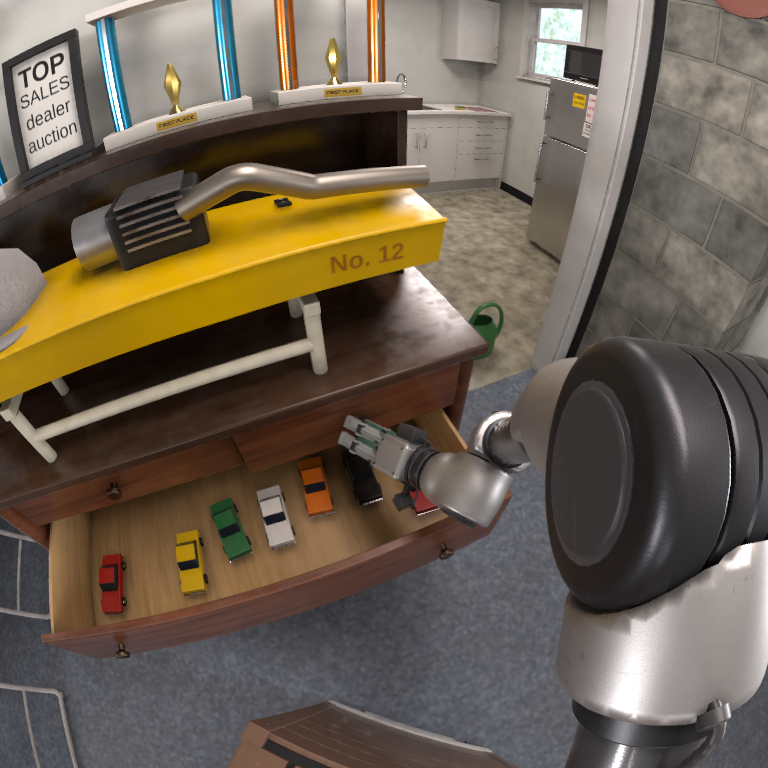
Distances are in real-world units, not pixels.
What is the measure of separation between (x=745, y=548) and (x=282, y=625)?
1385 mm

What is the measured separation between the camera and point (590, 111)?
6.129 ft

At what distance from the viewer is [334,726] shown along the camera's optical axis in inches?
21.00

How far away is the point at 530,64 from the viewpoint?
275.6cm

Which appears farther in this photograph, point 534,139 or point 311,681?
point 534,139

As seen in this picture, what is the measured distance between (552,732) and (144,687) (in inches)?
54.88

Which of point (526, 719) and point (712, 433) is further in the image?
point (526, 719)

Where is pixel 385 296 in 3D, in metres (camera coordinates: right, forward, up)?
(0.003, 0.794, 0.180)

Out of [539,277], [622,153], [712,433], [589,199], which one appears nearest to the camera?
[712,433]

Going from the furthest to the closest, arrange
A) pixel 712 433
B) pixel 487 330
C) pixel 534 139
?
pixel 534 139
pixel 487 330
pixel 712 433

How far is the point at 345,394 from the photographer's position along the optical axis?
624 millimetres

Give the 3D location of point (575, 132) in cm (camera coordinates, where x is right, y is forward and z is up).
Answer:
(129.8, 206.5, 170.5)

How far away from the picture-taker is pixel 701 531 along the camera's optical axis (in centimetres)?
8.2

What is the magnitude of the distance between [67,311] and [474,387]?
172.1 cm

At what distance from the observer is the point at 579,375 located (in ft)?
0.489

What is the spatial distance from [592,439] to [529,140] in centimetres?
420.6

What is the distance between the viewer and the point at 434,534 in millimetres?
617

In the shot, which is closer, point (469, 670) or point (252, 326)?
point (252, 326)

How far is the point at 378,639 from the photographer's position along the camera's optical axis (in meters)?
1.110

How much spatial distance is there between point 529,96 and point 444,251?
2.063 metres

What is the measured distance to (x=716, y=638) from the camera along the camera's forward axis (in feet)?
0.239

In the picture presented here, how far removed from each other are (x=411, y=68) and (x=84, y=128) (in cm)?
396.8

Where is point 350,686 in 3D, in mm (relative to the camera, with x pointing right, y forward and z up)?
(-107, 995, -967)
